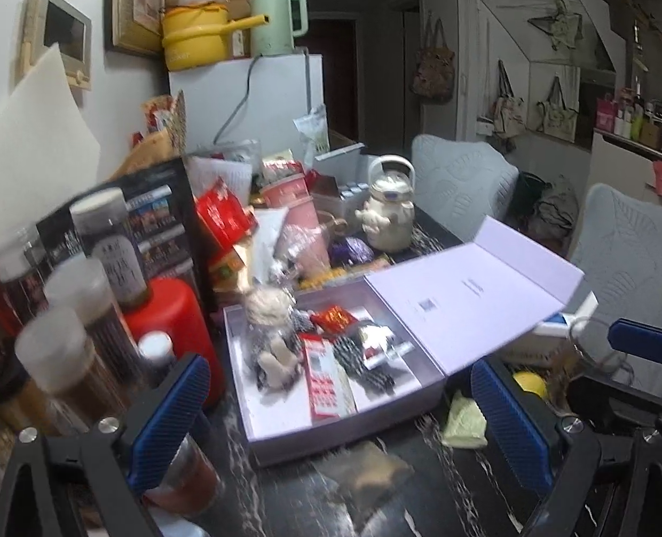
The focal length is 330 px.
Ranking point 414,440 and point 470,22 by distance from the camera, which comes out farther?
Point 470,22
Ranking point 151,359 and point 456,219 by distance from the camera, which comes out farther?
Point 456,219
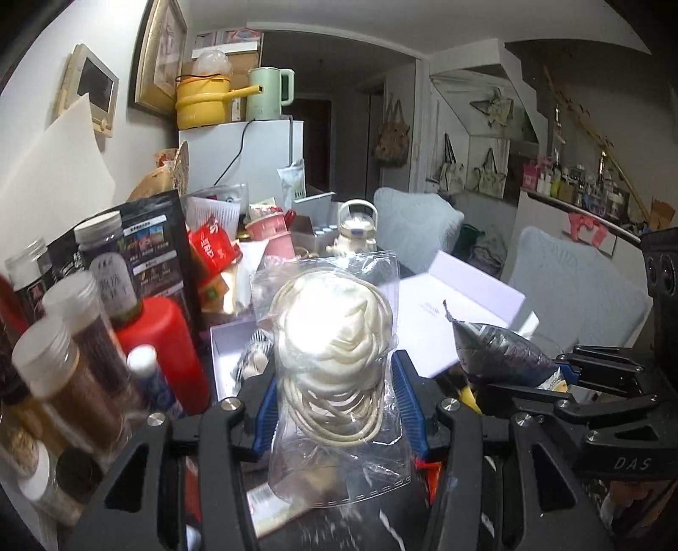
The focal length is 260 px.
Ranking point 340,126 and point 416,471 by distance from the camera, which comes out farther?
Point 340,126
Ranking point 376,278 and point 529,180 by distance from the camera, which comes out farther?
Point 529,180
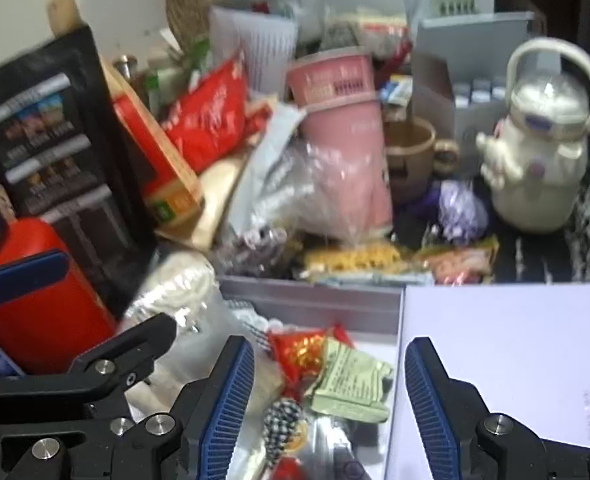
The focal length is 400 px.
Ranking point 235,111 and point 337,232 by distance from the camera, which comes out farther?
Point 235,111
Ranking point 103,182 and point 258,95 by distance from the camera, which comes out farther?
Point 258,95
